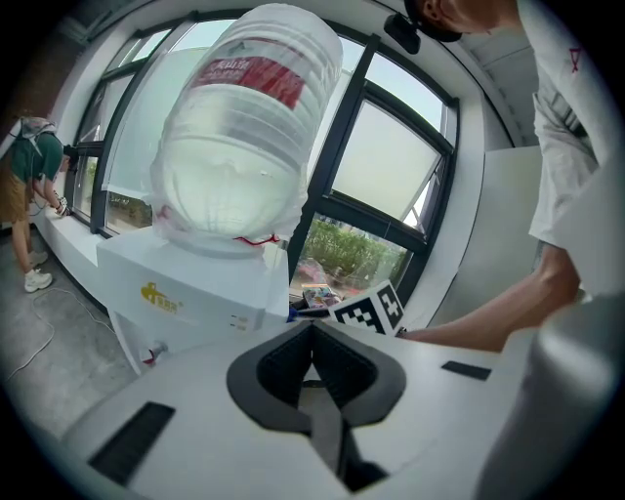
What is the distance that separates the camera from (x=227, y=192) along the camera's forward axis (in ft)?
0.52

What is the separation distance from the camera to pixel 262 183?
6.97 inches

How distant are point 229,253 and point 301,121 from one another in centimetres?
22.0

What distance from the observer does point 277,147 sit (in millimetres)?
165

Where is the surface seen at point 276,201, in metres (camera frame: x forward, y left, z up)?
(0.213, 0.053, 0.072)

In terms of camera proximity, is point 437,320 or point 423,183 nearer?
point 437,320

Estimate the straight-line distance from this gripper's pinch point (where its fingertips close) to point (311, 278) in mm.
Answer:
972

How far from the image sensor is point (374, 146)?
0.81 m

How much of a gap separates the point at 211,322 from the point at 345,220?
0.77 m

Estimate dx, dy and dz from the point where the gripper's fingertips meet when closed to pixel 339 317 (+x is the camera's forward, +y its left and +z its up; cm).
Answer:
(7.1, -2.7, -3.6)

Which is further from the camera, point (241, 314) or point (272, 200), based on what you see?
point (272, 200)

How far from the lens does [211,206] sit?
0.16 meters

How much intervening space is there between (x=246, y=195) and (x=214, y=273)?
0.11 metres

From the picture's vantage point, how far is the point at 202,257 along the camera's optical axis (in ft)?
0.58

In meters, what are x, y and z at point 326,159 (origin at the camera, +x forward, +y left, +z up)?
(0.676, -0.073, 0.455)

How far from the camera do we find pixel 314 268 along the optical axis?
104.8cm

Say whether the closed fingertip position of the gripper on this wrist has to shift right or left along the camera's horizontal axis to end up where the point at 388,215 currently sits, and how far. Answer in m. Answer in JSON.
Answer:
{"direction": "right", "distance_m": 0.458}

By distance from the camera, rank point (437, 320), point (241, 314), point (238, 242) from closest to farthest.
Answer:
point (241, 314) < point (238, 242) < point (437, 320)

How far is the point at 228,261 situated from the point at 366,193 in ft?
3.06

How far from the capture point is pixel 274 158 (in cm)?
16.9

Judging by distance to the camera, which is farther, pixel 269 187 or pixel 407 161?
pixel 407 161

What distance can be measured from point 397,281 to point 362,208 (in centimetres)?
71.6

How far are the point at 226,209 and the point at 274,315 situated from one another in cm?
14.6

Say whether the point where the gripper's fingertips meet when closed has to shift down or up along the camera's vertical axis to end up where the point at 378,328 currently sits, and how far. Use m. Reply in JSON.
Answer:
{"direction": "down", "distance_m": 0.042}

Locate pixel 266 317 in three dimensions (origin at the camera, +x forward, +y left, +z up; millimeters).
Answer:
(147, 50, -74)

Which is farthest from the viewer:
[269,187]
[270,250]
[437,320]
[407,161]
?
[407,161]

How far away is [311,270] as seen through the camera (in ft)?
3.46
